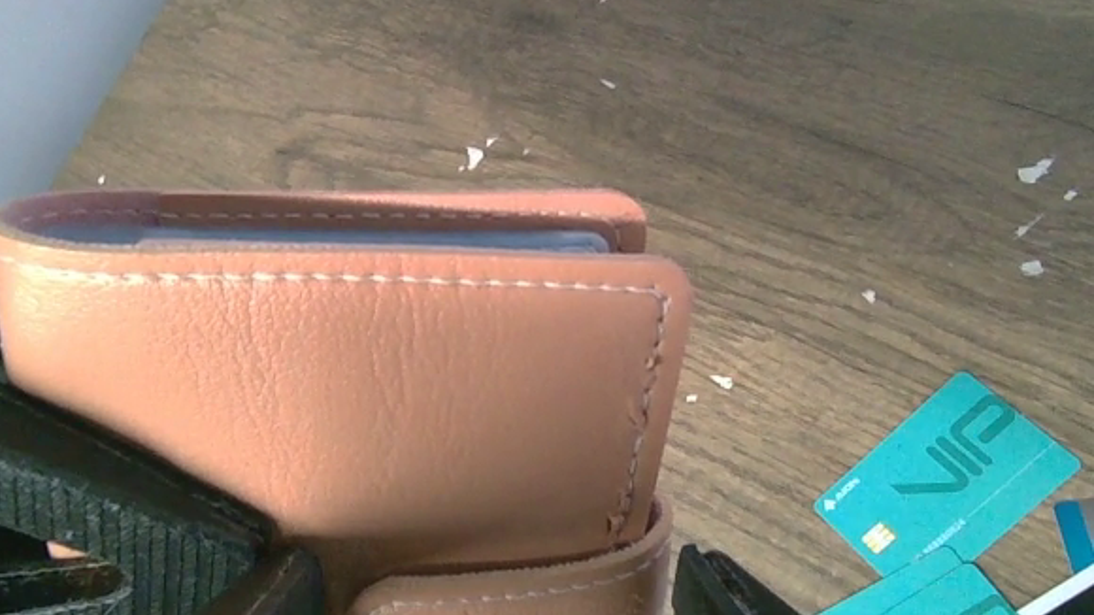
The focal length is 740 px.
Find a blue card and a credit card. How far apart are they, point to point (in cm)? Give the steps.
Blue card: at (966, 468), depth ≈ 29.8 cm
Credit card: at (1076, 515), depth ≈ 28.0 cm
Gap across the image ≈ 3.4 cm
Depth gap = 29.8 - 28.0 = 1.8 cm
Distance = √(gap across the image² + depth gap²) = √(3.4² + 1.8²) = 3.8 cm
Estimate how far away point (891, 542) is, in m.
0.301
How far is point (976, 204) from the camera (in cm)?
32.5
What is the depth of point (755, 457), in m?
0.331
